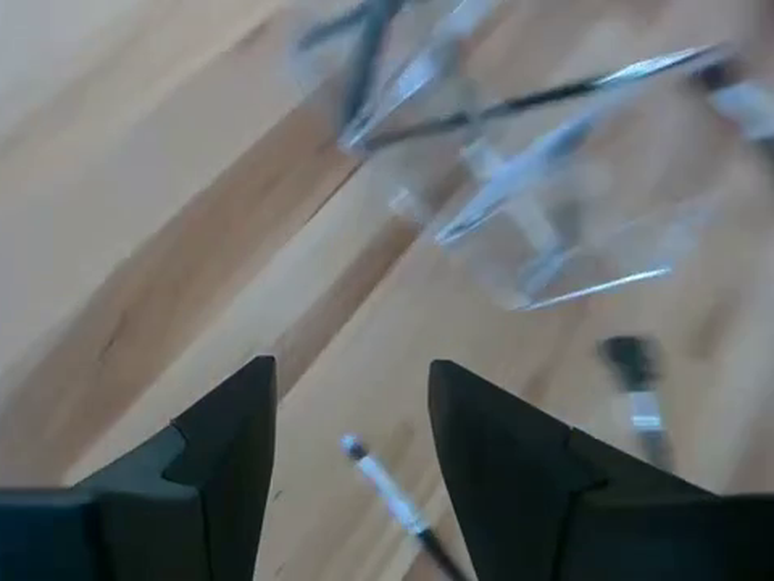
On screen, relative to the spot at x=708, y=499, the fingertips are higher.
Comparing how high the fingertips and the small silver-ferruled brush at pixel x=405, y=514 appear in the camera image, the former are higher.
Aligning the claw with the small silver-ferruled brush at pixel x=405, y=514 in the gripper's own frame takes 3 centimetres to the right and 11 centimetres down.
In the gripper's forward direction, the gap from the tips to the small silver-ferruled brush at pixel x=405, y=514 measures 9 centimetres.
